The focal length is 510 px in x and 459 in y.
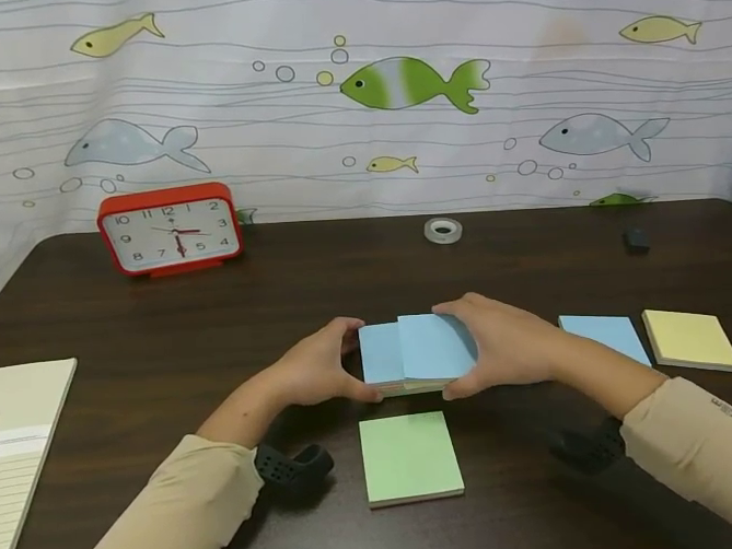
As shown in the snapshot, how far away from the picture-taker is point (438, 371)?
1.363ft

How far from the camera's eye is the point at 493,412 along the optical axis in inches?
18.01

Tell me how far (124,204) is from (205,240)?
0.099 meters

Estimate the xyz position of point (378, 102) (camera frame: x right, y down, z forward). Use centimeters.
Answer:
(1.5, -22.5, 59.0)

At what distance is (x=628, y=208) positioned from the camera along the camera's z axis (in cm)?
74.8

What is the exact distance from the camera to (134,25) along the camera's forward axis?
0.515m

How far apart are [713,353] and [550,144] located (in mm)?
344

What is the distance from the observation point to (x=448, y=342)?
43.8 centimetres

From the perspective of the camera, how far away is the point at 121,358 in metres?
0.529

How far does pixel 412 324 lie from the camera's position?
1.497ft

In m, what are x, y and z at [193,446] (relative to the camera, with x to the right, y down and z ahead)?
(-0.120, 0.134, 0.370)

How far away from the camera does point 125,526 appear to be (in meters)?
0.337

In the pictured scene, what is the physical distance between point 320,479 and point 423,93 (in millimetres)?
466

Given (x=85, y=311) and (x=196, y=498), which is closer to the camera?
(x=196, y=498)

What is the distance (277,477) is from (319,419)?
114 millimetres

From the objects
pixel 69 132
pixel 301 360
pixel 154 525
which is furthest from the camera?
pixel 69 132

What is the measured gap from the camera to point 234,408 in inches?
15.48

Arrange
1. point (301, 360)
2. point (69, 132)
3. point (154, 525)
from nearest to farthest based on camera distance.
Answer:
1. point (154, 525)
2. point (301, 360)
3. point (69, 132)

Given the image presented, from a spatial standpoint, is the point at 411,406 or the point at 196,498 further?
the point at 411,406

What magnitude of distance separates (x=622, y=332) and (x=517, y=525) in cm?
25.3

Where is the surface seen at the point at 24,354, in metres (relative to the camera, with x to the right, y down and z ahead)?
(-0.344, 0.089, 0.541)

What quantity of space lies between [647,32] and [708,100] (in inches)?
6.49

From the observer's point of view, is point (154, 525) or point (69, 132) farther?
point (69, 132)
